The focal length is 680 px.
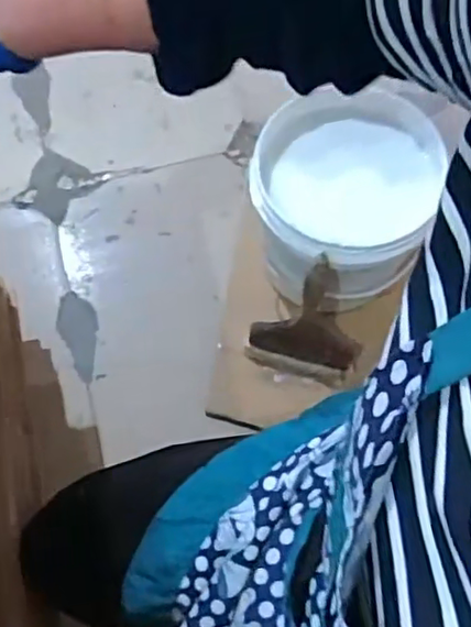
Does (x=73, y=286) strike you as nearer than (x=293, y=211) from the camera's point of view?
No

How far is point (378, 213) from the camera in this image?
811 millimetres

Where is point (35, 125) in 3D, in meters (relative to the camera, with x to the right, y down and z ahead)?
(-0.295, -0.277, 1.006)

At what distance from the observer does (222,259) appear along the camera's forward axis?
93.3 cm

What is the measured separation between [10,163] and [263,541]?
0.72 metres

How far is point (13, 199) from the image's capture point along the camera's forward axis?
976 mm

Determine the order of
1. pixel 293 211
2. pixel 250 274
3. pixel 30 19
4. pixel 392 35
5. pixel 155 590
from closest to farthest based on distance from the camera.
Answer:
pixel 392 35 → pixel 30 19 → pixel 155 590 → pixel 293 211 → pixel 250 274

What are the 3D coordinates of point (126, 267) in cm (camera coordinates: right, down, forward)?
(-15.1, -6.3, 93.5)

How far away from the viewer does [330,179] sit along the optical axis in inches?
31.08

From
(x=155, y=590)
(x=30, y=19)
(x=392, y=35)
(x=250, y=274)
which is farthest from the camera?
(x=250, y=274)

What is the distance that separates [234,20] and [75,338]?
0.57 meters

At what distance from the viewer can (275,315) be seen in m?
0.89

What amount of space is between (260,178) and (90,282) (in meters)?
0.30

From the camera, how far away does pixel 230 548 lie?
1.792ft

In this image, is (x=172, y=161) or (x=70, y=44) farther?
(x=172, y=161)

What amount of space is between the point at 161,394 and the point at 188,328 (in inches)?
3.73

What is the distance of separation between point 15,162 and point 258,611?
75.1cm

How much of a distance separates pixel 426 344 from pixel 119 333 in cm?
64.8

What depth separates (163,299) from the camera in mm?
919

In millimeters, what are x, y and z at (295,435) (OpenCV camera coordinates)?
(51, 104, 584)

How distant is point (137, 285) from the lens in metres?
0.92

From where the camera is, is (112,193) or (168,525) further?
(112,193)

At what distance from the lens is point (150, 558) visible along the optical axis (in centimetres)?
57.0
